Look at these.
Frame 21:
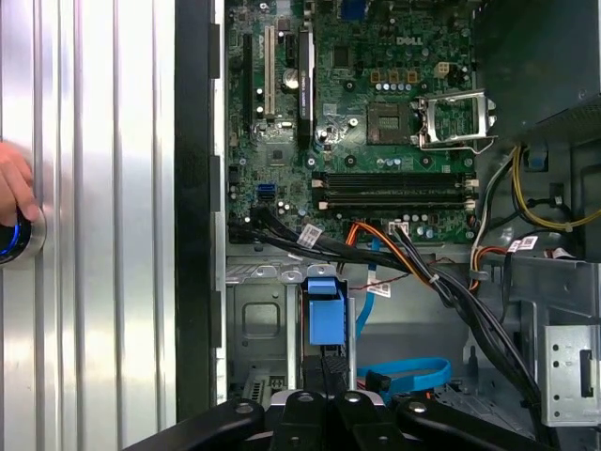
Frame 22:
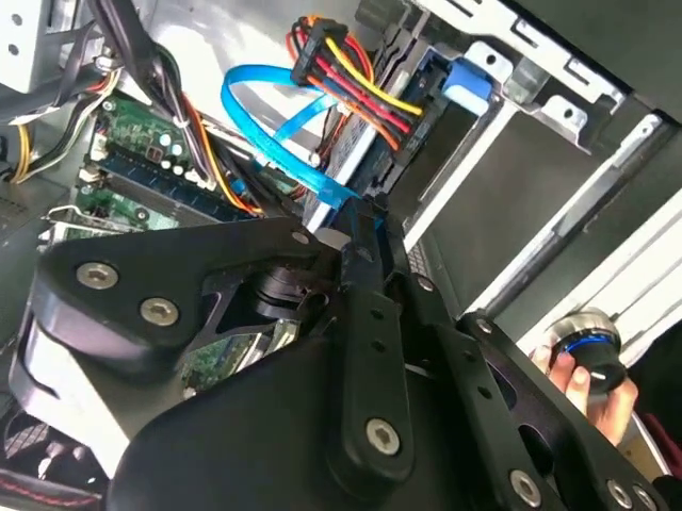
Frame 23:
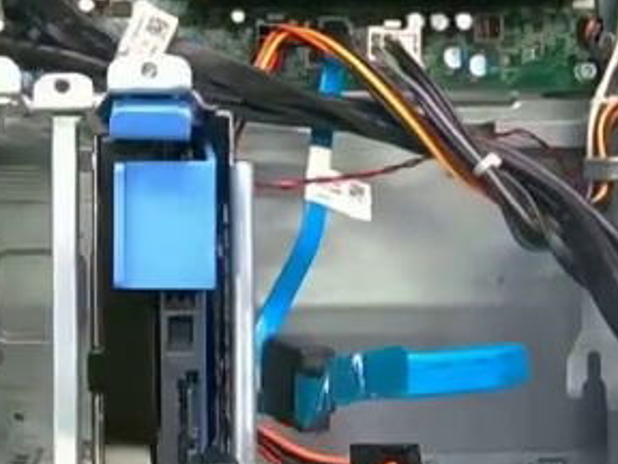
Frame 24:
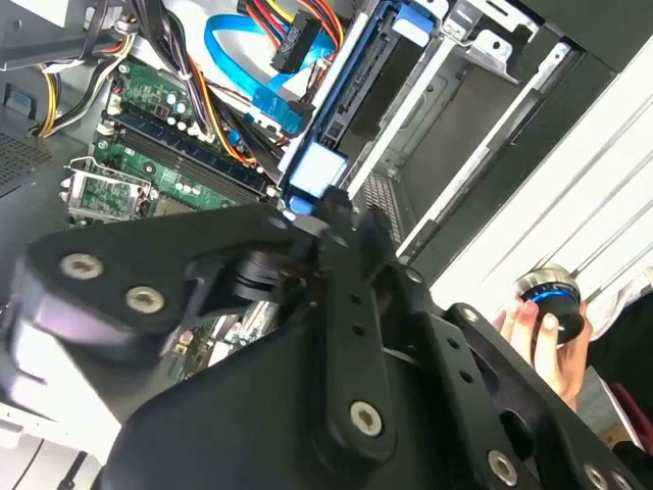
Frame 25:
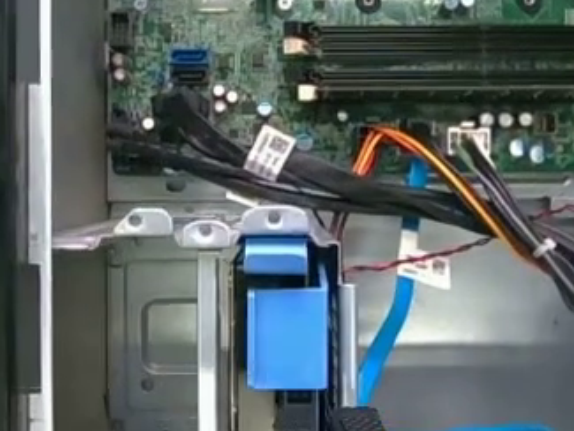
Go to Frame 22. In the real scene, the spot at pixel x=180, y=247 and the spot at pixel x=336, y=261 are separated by 4 centimeters, point to point.
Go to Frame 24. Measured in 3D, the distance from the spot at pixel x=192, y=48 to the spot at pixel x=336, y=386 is 34 centimeters.
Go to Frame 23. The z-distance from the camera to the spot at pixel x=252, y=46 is 31 centimeters.
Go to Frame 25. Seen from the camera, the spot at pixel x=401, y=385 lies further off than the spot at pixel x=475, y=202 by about 7 centimeters.
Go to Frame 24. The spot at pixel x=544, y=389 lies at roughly 10 centimeters from the camera.
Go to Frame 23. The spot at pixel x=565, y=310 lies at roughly 36 centimeters from the camera.
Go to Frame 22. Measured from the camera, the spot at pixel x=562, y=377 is 39 centimeters away.
